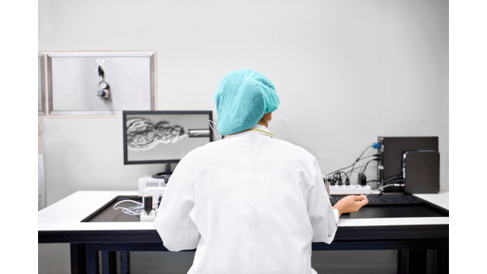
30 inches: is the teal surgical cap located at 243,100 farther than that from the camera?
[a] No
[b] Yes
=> b
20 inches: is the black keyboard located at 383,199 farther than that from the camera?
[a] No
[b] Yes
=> b
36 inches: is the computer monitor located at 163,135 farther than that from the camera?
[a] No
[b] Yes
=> b
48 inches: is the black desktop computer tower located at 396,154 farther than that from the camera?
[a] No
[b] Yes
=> b
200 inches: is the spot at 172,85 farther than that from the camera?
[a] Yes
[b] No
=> b
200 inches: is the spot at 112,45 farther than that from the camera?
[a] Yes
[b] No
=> b
